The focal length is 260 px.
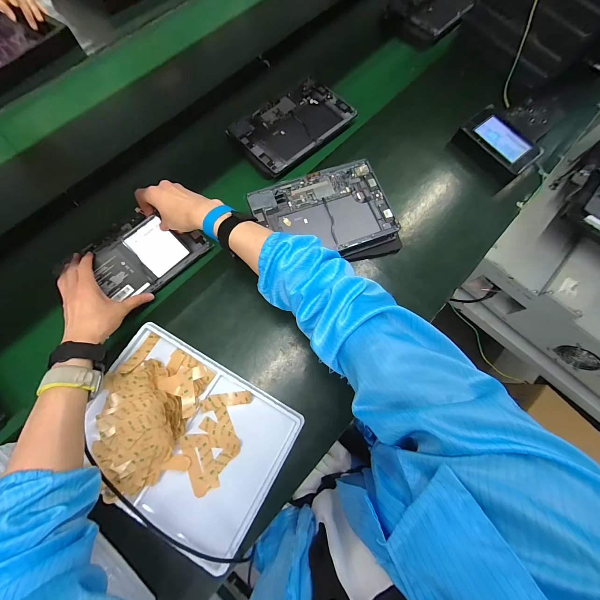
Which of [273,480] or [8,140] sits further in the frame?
[8,140]

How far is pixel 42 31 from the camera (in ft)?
2.171

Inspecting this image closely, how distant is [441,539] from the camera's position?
168mm

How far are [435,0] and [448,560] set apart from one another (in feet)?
3.967

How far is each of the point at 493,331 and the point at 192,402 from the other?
2.426 feet

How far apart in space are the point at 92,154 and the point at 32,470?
101.1 cm

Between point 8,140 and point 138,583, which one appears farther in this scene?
point 8,140

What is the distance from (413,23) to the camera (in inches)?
28.21

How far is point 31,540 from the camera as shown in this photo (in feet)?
0.750

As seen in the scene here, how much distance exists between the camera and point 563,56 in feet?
2.025

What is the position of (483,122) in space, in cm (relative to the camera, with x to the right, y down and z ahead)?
(42.1, -40.8, 59.7)

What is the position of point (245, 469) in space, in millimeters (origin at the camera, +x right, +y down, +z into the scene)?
(-89, 274, 420)

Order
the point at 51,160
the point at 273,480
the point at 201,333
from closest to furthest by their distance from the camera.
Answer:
the point at 273,480 < the point at 201,333 < the point at 51,160

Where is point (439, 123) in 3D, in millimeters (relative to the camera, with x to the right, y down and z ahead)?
(333, -422, 621)

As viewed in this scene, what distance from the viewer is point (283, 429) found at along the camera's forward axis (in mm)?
427

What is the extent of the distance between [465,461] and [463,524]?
0.037 meters

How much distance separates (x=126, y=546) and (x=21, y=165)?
3.220ft

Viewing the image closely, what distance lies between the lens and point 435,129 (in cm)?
61.9

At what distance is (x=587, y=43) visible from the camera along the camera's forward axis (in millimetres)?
658

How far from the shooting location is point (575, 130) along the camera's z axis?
67.7cm

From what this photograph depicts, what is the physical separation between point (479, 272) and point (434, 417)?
56.1 cm

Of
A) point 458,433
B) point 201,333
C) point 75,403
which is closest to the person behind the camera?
point 458,433

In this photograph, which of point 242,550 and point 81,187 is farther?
point 81,187
